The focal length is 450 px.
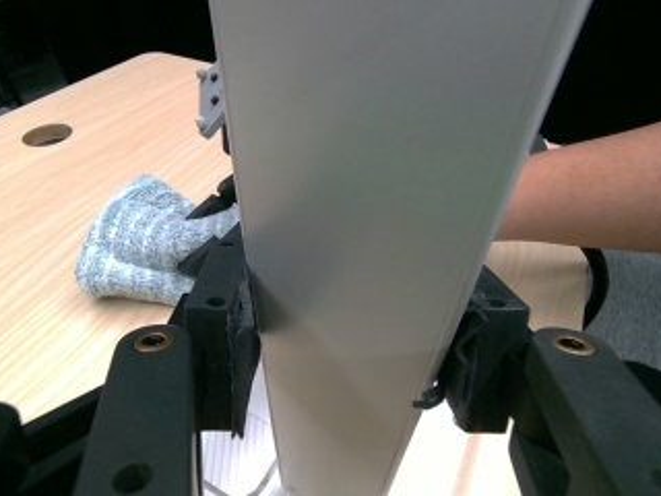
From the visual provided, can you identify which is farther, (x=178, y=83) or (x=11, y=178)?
(x=178, y=83)

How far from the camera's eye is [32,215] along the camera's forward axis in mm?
350

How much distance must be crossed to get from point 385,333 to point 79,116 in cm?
52.0

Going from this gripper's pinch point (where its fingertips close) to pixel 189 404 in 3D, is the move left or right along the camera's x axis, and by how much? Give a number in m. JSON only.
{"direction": "left", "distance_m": 0.020}

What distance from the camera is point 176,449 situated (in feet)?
0.16

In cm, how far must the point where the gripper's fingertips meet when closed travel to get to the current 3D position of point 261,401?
14.9

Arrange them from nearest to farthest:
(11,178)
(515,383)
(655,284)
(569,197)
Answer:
(515,383) < (569,197) < (11,178) < (655,284)

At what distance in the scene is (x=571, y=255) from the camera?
13.87 inches

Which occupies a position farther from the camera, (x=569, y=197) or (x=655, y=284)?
(x=655, y=284)

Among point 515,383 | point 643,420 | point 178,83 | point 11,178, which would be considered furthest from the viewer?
point 178,83

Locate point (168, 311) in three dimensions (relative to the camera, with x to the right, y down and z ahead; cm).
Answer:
(-10.7, 4.2, 28.8)

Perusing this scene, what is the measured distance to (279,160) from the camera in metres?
0.07

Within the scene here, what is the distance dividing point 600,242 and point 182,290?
256mm

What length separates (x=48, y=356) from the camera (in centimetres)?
25.7

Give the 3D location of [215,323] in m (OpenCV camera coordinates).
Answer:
(-0.019, 0.013, 0.074)

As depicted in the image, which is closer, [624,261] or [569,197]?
[569,197]

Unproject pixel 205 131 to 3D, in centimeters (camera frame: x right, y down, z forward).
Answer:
(-5.8, -5.4, 20.5)

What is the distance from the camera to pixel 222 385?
7.6cm

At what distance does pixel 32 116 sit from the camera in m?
0.48

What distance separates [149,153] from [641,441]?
0.45 metres

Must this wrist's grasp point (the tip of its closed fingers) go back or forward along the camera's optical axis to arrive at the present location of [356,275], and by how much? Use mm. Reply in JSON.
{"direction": "back", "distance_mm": 36}

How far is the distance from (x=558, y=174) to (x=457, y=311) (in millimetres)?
228

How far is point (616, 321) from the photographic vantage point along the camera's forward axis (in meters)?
1.18

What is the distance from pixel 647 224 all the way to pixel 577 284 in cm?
7.9

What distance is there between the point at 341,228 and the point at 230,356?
0.03 m

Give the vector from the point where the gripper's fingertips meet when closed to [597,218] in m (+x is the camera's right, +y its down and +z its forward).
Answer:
(0.150, -0.024, 0.154)

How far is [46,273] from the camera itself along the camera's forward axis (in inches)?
12.00
